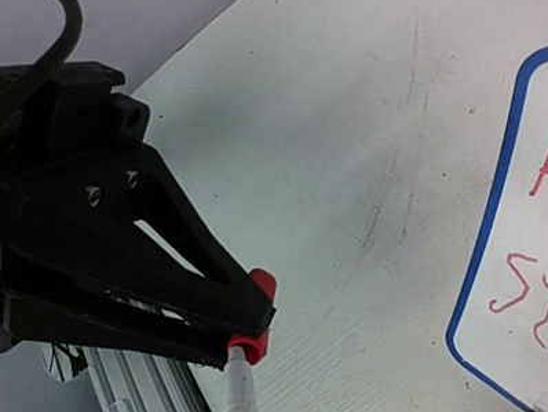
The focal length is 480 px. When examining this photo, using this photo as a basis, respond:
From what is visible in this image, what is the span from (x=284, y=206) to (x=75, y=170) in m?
0.30

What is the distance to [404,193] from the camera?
37.9 cm

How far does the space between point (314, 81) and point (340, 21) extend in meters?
0.08

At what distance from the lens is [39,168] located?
12.9 cm

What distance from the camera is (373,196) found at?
0.39m

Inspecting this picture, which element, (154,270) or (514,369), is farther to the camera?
(514,369)

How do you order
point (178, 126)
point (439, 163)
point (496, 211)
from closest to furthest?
point (496, 211)
point (439, 163)
point (178, 126)

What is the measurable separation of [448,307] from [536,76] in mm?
199

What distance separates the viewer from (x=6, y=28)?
0.48 meters

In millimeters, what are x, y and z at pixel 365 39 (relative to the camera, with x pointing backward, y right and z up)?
(-462, 94, 171)

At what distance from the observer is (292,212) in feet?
1.38

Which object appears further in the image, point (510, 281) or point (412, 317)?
point (412, 317)

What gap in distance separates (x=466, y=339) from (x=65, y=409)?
405mm

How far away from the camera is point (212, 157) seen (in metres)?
0.49

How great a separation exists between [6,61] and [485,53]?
53.4 cm

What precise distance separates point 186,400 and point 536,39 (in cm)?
45.2

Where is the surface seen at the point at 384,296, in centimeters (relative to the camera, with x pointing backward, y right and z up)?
(-35.3, 8.5, -6.8)

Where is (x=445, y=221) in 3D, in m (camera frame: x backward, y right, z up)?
(-0.354, 0.133, -0.010)

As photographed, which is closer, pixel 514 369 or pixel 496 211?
pixel 496 211

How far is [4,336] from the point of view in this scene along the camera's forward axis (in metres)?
0.14

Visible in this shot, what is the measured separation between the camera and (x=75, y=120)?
0.14 meters

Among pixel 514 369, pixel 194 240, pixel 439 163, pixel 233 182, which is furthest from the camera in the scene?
pixel 233 182

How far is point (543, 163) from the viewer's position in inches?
7.49
